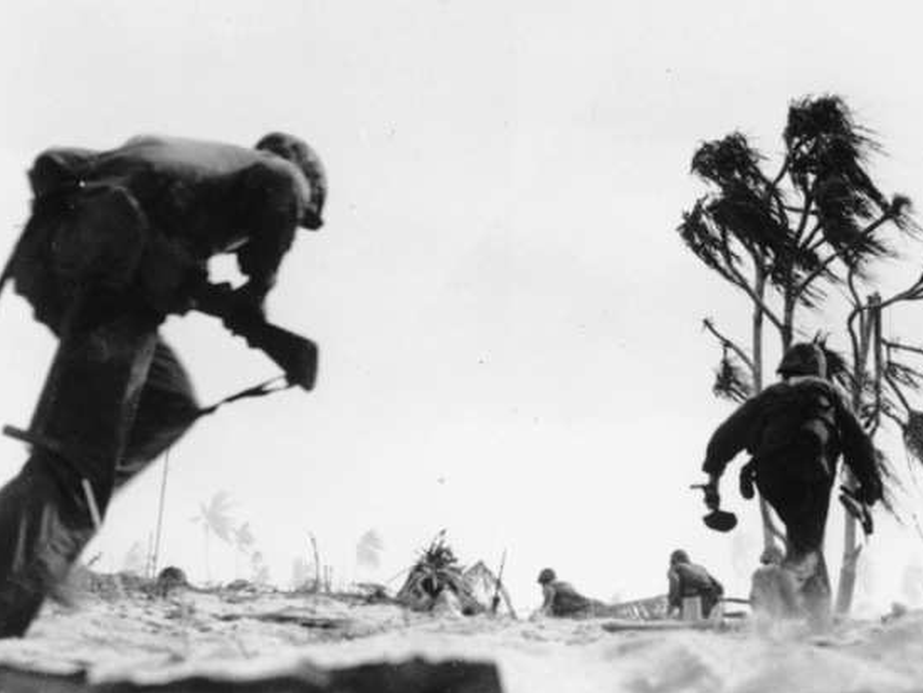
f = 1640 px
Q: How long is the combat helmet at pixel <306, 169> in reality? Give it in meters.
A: 0.28 m
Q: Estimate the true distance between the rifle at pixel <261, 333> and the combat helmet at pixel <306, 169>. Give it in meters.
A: 0.47 m
